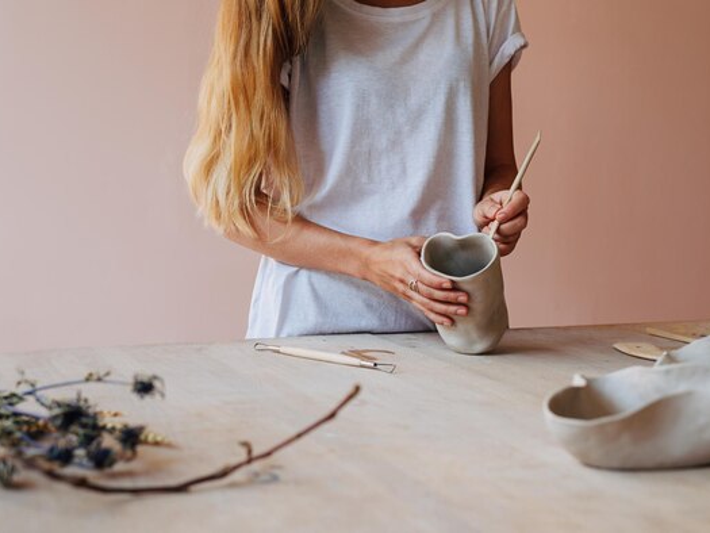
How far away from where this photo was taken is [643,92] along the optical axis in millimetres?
3501

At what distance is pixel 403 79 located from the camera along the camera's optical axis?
162 cm

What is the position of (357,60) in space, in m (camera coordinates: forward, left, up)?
(1.61, 0.00, 0.33)

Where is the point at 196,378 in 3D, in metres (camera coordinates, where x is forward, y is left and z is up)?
(1.13, 0.18, -0.12)

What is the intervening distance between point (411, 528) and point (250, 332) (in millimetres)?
1111

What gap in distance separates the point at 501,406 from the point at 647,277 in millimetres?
2729

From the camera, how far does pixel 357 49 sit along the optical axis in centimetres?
162

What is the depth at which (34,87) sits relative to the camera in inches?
106

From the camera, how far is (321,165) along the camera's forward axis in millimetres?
1636

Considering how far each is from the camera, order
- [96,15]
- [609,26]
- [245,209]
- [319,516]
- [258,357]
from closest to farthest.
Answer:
[319,516] < [258,357] < [245,209] < [96,15] < [609,26]

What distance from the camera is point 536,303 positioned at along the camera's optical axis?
3.41 metres

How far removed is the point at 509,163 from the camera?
1.77 m

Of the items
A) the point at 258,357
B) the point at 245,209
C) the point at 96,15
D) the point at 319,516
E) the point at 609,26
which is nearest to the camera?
the point at 319,516

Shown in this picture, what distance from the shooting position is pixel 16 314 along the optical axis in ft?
9.03

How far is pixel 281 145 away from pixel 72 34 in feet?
4.63

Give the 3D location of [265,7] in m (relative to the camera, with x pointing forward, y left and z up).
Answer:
(1.52, 0.13, 0.39)

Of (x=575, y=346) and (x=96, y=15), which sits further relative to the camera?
(x=96, y=15)

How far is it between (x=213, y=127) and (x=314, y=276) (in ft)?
0.92

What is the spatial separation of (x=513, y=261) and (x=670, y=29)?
101cm

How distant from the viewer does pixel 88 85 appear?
274 centimetres

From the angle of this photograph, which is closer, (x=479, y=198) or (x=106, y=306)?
(x=479, y=198)

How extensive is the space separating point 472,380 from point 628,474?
366mm

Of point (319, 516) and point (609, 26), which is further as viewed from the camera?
point (609, 26)
